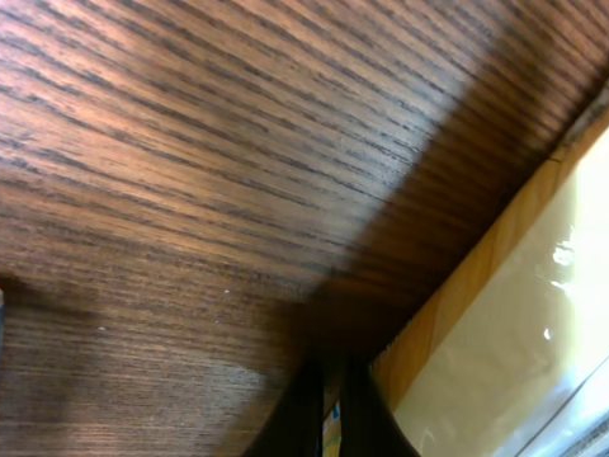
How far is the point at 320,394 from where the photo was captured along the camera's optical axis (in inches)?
3.00

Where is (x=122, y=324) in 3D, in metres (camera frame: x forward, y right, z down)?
(0.077, -0.033, 0.018)

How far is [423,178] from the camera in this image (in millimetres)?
79

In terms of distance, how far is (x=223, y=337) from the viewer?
0.280 ft

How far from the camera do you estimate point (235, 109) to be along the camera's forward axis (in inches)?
2.49

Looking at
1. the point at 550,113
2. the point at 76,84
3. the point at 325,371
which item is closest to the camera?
the point at 76,84

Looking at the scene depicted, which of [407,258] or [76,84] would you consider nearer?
[76,84]

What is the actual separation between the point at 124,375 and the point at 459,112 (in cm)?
8.2

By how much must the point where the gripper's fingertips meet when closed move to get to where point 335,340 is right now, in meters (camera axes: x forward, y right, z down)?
(0.000, 0.002, -0.008)

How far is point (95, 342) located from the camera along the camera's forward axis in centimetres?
7.8

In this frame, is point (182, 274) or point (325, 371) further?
point (325, 371)

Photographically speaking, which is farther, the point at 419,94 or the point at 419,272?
the point at 419,272

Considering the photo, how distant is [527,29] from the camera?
69mm

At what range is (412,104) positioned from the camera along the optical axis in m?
0.070

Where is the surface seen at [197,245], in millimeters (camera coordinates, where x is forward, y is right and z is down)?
(73, -19, 3)

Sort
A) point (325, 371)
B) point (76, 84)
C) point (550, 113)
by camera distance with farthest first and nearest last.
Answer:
point (325, 371)
point (550, 113)
point (76, 84)

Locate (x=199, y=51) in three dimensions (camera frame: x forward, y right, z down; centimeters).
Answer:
(5.8, -1.4, -2.5)

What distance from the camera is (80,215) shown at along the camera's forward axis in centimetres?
6.5

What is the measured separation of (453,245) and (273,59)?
0.183ft

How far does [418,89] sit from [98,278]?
0.063 m

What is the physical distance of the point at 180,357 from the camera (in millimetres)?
85

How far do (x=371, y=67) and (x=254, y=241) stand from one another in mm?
36

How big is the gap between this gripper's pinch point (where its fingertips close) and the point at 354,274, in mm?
26

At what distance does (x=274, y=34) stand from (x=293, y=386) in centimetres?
6.0

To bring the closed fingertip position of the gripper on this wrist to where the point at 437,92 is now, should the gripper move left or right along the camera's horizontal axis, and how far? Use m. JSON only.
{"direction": "right", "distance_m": 0.018}
